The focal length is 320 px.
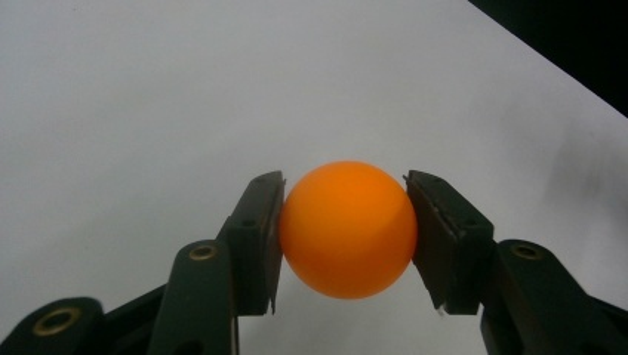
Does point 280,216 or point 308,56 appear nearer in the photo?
point 280,216

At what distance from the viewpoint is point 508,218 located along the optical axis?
0.24m

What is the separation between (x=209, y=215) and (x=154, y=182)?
3.4cm

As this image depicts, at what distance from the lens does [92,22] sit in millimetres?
213

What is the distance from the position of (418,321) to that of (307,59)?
0.20 m

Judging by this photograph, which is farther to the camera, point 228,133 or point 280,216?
point 228,133

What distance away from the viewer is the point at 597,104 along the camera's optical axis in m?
0.37

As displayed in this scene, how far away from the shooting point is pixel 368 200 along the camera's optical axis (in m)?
0.07

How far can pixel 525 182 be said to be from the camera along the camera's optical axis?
0.870 ft

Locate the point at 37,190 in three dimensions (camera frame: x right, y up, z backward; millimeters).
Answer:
(-133, -6, -153)

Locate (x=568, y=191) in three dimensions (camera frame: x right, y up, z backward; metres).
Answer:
(0.220, -0.012, -0.276)

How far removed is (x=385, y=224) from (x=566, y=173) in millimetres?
300

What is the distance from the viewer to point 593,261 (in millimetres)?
244

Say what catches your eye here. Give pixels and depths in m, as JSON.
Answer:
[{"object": "orange ball", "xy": [345, 230], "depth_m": 0.072}]

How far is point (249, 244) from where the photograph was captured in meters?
0.07

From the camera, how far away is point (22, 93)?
0.574 feet

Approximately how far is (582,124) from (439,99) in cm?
18.2

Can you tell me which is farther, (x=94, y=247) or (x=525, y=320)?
(x=94, y=247)
